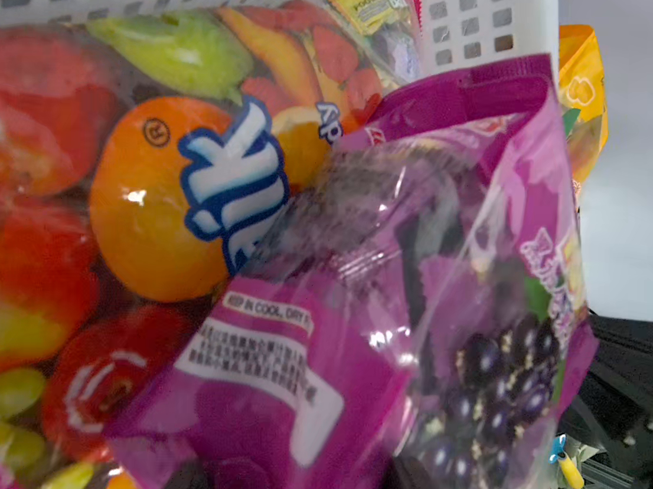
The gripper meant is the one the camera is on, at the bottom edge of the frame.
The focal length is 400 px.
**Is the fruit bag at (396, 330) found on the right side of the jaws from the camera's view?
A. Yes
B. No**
A

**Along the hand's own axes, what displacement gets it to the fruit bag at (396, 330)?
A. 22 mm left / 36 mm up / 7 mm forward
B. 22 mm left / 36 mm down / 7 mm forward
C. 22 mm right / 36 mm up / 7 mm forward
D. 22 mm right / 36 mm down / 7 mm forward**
C

